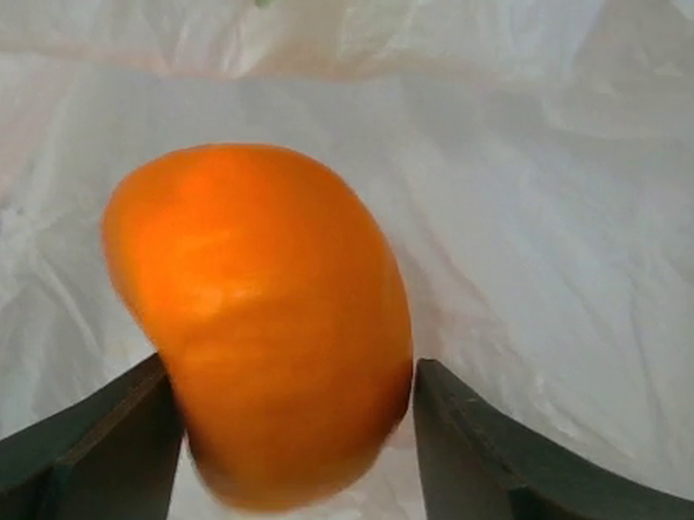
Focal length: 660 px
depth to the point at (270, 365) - 4.9 inches
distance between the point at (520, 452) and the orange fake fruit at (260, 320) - 2.2 inches
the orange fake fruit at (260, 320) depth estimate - 4.9 inches
